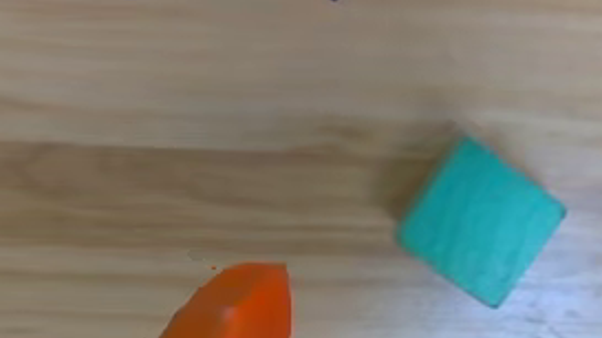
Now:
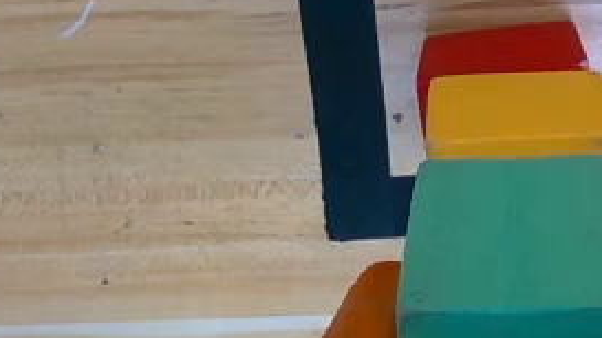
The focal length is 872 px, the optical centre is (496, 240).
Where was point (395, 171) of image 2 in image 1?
out of view
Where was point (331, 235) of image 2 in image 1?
out of view
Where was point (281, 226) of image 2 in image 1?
out of view
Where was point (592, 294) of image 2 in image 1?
out of view
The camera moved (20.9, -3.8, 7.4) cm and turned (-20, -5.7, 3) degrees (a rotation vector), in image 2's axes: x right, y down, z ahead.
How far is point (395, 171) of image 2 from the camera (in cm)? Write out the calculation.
Same point in image 1: out of view, so can't triangulate
Depth by eye ≈ 25.1 cm
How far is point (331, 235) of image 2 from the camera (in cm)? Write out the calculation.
Same point in image 1: out of view, so can't triangulate
Depth by eye ≈ 26.1 cm
